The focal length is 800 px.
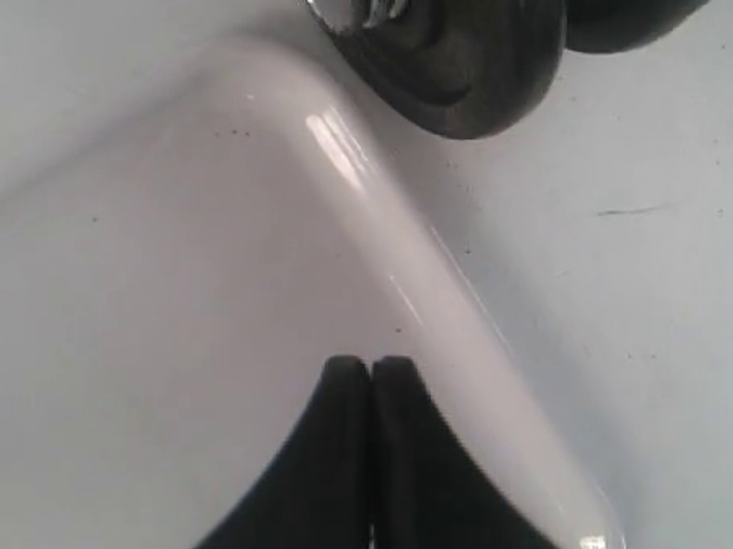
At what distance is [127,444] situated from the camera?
204 millimetres

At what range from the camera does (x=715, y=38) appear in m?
0.291

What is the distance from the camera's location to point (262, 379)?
0.218m

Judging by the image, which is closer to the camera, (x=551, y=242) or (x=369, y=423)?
(x=369, y=423)

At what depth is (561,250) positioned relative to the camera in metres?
0.262

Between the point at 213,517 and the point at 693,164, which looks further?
the point at 693,164

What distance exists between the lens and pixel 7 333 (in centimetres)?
19.3

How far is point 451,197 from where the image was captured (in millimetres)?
246

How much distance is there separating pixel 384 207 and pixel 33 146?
3.73 inches

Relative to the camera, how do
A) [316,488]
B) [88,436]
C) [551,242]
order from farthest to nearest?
[551,242], [88,436], [316,488]

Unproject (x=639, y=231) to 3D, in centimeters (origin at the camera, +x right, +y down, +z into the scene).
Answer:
(9.3, -1.5, 27.4)

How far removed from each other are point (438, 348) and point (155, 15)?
0.124m

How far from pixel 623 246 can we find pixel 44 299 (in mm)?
182

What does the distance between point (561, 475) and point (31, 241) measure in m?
0.166

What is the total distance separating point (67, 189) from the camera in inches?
7.80

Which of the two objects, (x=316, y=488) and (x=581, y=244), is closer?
(x=316, y=488)

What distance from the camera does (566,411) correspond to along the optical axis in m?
0.259

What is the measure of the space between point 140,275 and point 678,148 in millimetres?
190

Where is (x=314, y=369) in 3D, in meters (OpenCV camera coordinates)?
(-0.014, 0.026, 0.225)

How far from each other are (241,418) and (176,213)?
0.186 feet

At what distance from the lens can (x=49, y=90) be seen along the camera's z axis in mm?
199

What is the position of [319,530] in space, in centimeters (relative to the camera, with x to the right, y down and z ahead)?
(-0.4, 2.3, 7.6)

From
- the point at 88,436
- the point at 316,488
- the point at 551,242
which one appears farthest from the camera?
the point at 551,242
